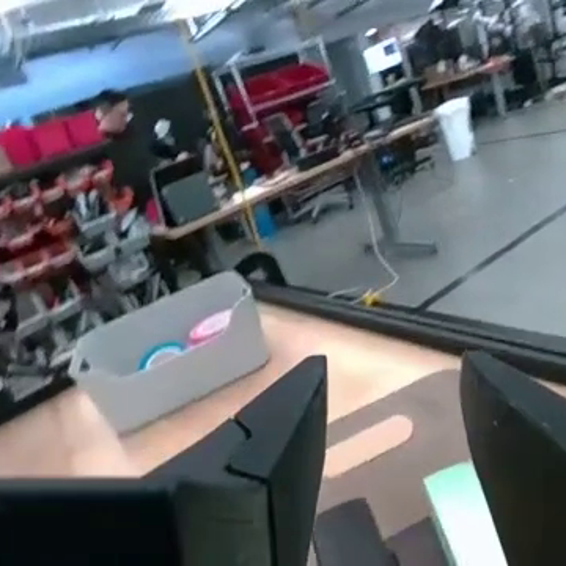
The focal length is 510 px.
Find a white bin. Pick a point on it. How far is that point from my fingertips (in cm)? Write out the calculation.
Where the fingertips would meet: pixel (392, 374), depth: about 10.9 cm
White bin: pixel (137, 395), depth: about 50.1 cm
Ahead = object depth - fingertip depth = 50.1 - 10.9 = 39.2 cm
Right of the fingertips: about -21.3 cm
Down from the fingertips: about 8.8 cm
Total distance = sqrt(ahead^2 + right^2 + down^2) = sqrt(39.2^2 + (-21.3)^2 + 8.8^2) = 45.5 cm
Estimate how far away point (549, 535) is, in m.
0.069
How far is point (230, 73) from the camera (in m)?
4.673
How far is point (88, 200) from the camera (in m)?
2.161
